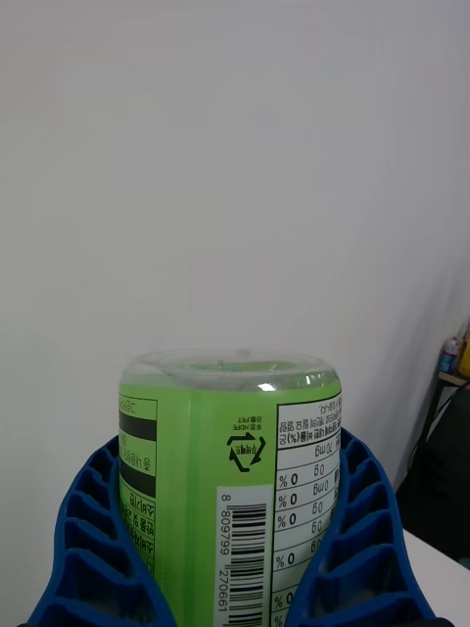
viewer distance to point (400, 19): 49.7 centimetres.
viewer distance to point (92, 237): 28.1 centimetres.
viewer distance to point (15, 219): 24.5 centimetres.
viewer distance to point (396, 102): 53.3 centimetres.
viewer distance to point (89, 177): 26.9 centimetres.
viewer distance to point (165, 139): 30.4 centimetres.
